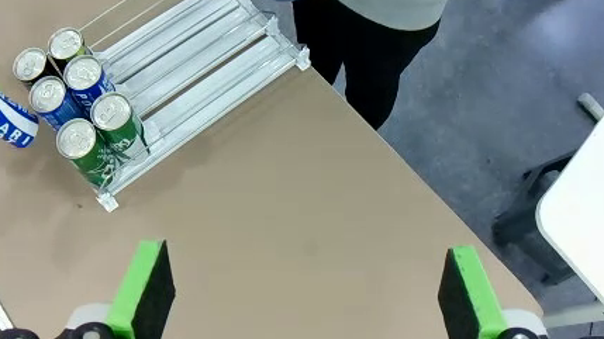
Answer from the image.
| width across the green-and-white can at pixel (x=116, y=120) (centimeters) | 4.9 |
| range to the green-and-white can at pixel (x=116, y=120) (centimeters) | 58.8 |
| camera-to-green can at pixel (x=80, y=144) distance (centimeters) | 57.0 |
